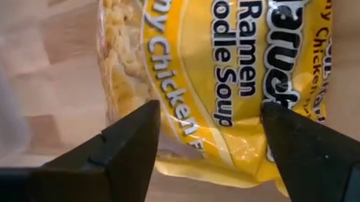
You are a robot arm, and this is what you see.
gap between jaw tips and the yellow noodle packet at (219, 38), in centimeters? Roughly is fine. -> about 3cm
